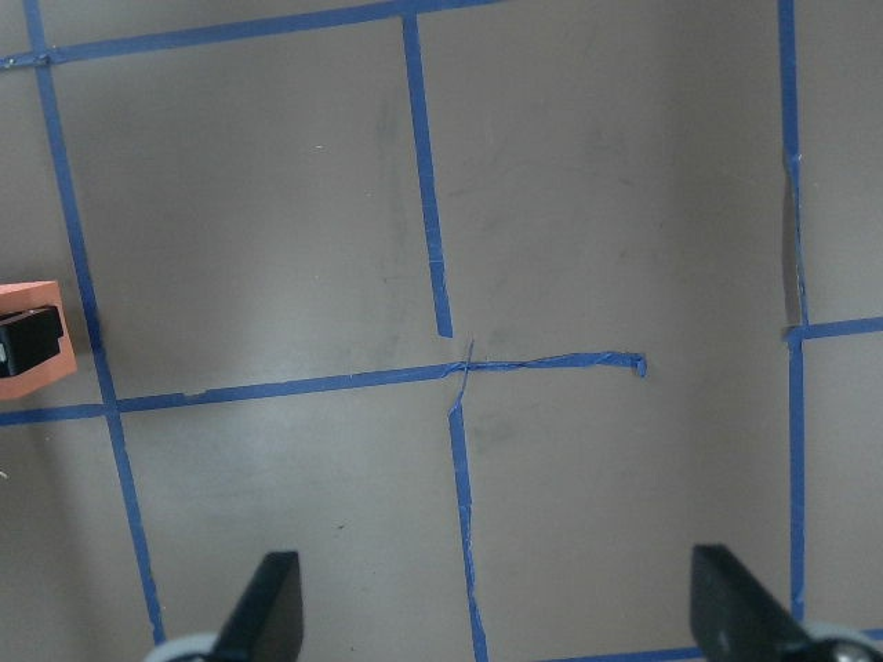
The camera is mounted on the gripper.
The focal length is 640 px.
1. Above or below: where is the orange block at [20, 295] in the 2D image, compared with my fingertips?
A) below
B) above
B
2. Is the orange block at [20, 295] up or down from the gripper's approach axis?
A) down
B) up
B
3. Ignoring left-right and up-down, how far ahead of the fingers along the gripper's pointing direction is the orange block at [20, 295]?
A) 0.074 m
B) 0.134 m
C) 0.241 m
C
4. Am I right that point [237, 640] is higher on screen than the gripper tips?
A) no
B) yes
A
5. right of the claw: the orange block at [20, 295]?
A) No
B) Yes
A
